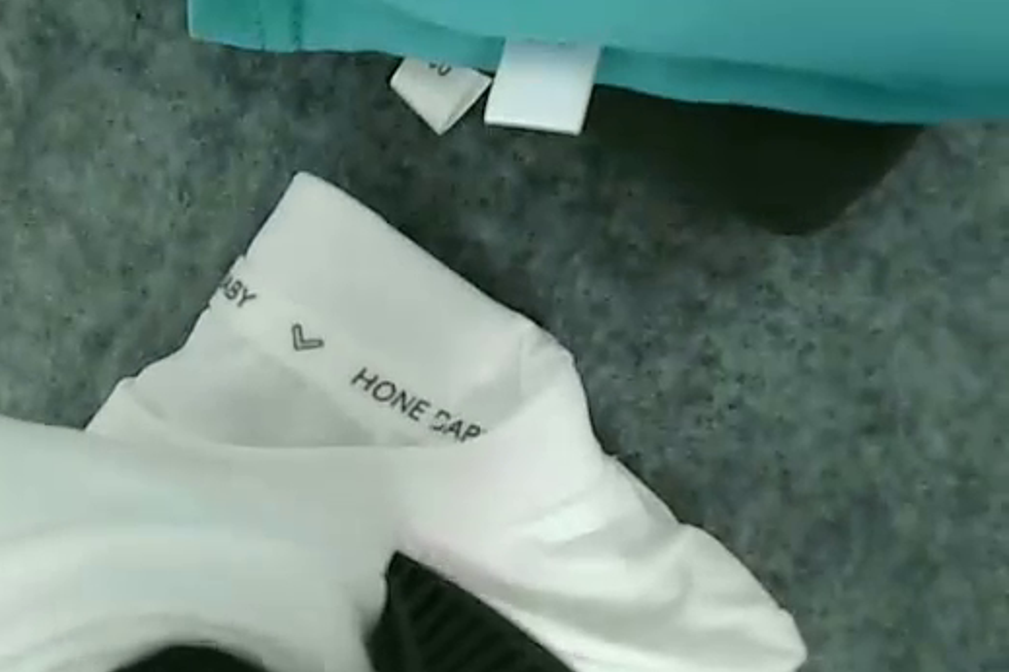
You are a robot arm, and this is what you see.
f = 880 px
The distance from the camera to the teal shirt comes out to 0.11 meters.
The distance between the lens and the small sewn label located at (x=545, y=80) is 0.12 meters.
